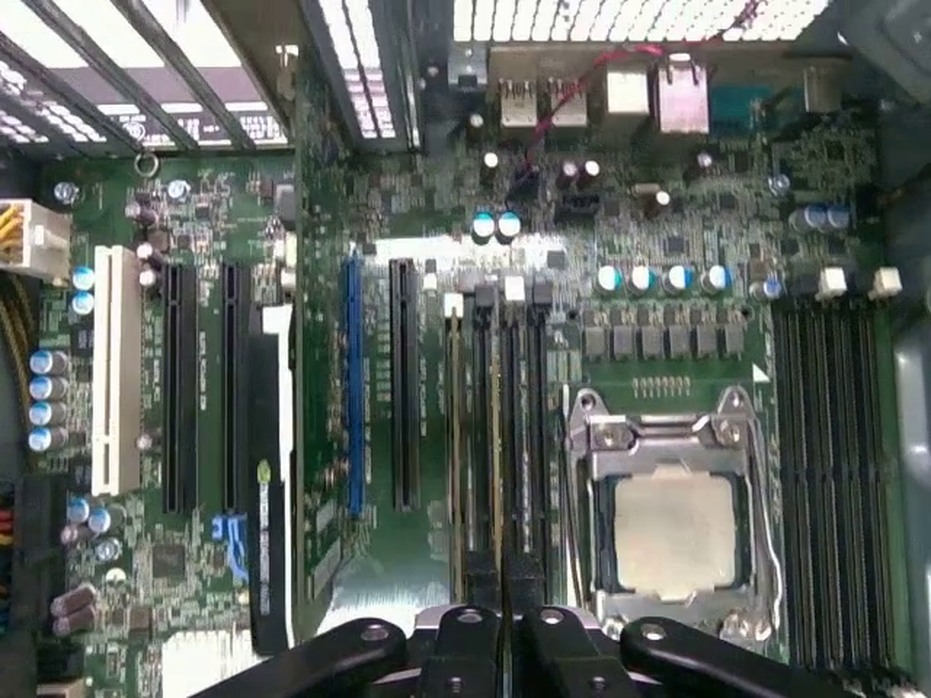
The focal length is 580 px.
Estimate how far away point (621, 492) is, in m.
0.207
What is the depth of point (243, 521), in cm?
19.8
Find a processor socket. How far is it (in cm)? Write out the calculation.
Position in the image: (668, 531)
Opposite edges: (582, 528), (766, 507)
Apparent size = √((766 − 582)² + (528 − 507)²) = 185 px
Actual size ≈ 6.8 cm
Distance = focal length × actual size ÷ apparent size = 580 × 6.8 ÷ 185 = 21.3 cm
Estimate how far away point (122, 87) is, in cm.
16.9
